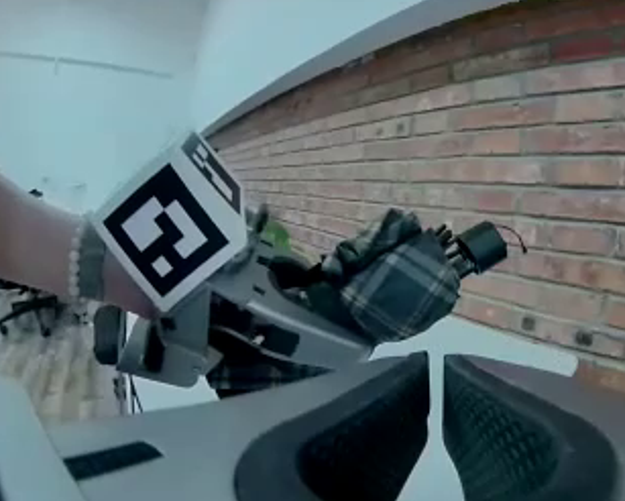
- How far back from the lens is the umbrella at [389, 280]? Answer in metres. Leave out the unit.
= 0.209
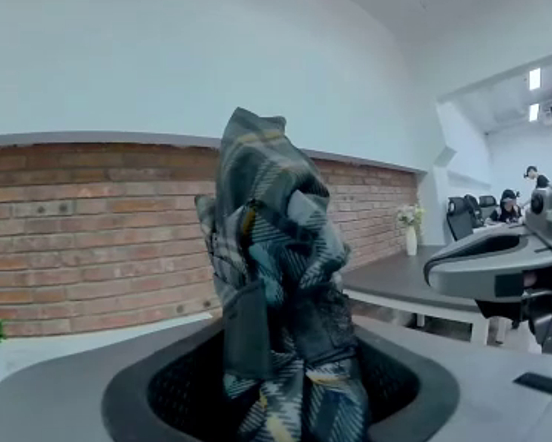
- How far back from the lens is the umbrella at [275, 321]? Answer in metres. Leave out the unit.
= 0.088
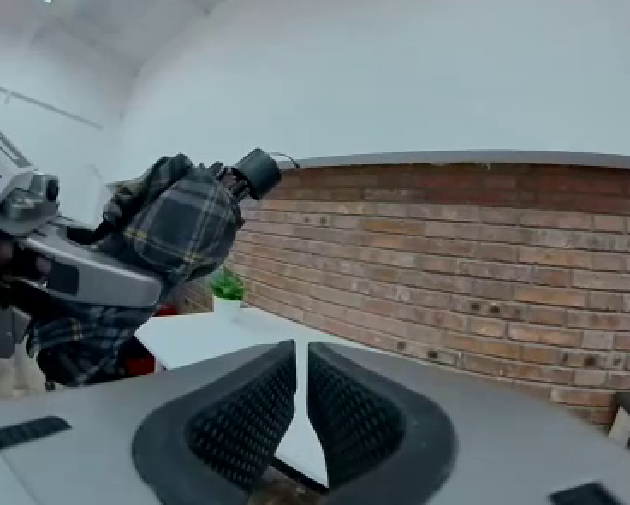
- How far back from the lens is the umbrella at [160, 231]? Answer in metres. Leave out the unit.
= 0.161
